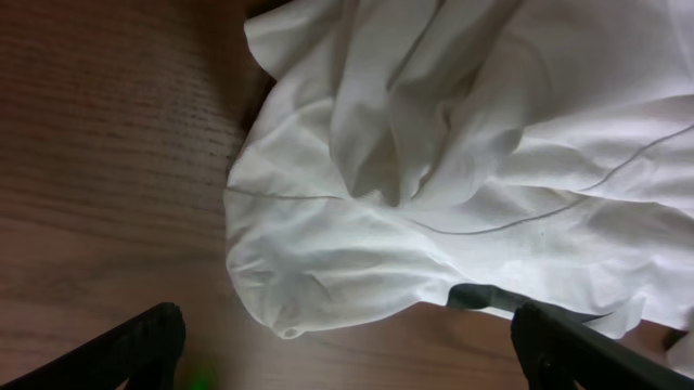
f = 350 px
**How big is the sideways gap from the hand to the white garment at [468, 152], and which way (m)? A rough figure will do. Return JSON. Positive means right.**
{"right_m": 0.03}

